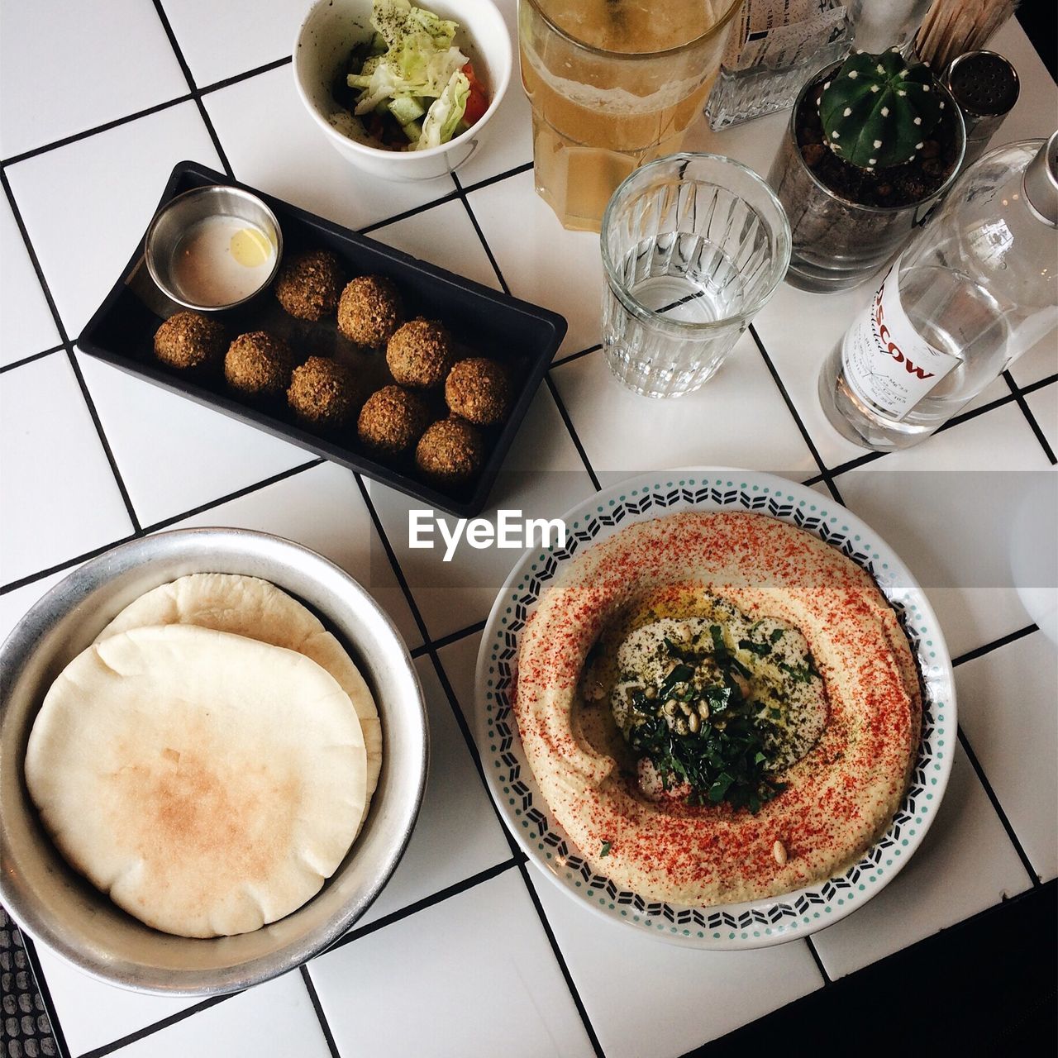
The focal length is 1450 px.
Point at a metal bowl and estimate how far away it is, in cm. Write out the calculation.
Pixel: (188, 219)
Edge pixels: (146, 263), (268, 207)
Size in the image = √((268 - 146)² + (263 - 207)²) = 134 px
Physical size ≈ 6.2 cm
Depth = focal length × physical size / size in the image = 1450 × 6.2 / 134 = 67.1 cm
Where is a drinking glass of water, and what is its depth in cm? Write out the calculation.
Pixel: (686, 268)
Edge pixels: (643, 395), (726, 158)
Size in the image = √((726 - 643)² + (395 - 158)²) = 251 px
Physical size ≈ 11.4 cm
Depth = focal length × physical size / size in the image = 1450 × 11.4 / 251 = 65.9 cm
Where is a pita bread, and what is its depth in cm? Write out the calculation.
Pixel: (200, 774)
Edge pixels: (35, 721), (355, 828)
Size in the image = √((355 - 35)² + (828 - 721)²) = 337 px
Physical size ≈ 14.1 cm
Depth = focal length × physical size / size in the image = 1450 × 14.1 / 337 = 60.7 cm
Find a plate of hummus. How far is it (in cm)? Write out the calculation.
Pixel: (717, 709)
Edge pixels: (540, 548), (895, 869)
Size in the image = √((895 - 540)² + (869 - 548)²) = 479 px
Physical size ≈ 21.1 cm
Depth = focal length × physical size / size in the image = 1450 × 21.1 / 479 = 63.9 cm
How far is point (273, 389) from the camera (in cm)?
66.2
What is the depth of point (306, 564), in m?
0.613
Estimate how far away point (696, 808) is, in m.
0.638
